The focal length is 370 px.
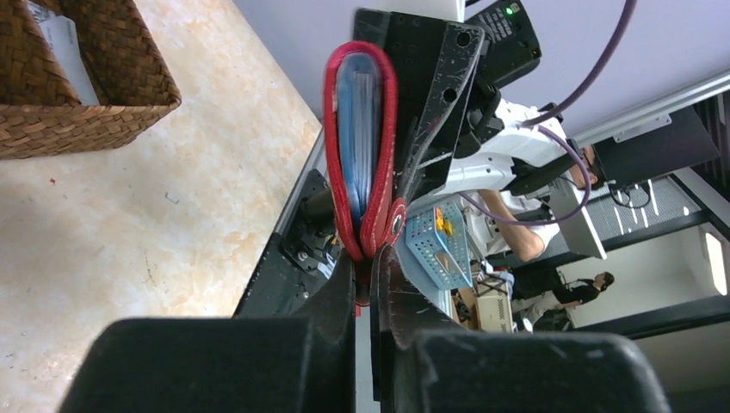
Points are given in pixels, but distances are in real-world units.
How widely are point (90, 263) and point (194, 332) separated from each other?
1.062 feet

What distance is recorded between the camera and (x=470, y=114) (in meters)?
0.344

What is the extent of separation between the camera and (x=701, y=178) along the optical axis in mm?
3906

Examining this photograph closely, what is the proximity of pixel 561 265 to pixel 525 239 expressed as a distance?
3.169m

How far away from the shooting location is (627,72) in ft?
2.330

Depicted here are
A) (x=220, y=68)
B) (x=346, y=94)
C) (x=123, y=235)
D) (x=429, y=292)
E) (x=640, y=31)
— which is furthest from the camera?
(x=429, y=292)

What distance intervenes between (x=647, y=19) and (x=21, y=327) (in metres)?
0.913

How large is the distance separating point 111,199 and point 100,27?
160 millimetres

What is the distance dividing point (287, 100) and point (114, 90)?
0.338m

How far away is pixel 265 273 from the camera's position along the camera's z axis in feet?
1.477

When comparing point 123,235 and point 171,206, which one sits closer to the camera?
point 123,235

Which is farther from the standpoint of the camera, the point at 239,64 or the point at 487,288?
the point at 487,288

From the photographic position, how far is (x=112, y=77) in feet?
1.143

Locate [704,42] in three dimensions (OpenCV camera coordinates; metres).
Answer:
(0.602, -0.296, 0.665)

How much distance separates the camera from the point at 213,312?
36.8cm

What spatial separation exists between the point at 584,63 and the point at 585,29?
6.3 cm

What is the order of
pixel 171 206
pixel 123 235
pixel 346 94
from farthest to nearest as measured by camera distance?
pixel 171 206, pixel 123 235, pixel 346 94

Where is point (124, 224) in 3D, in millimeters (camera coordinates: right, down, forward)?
(-216, 16, 322)

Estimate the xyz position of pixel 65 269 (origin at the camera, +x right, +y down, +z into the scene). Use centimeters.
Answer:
(-22.5, 4.7, 27.1)

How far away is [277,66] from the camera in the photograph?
67.9cm

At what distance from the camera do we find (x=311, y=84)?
761 mm

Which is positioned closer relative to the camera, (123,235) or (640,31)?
(123,235)

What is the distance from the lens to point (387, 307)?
0.290 feet
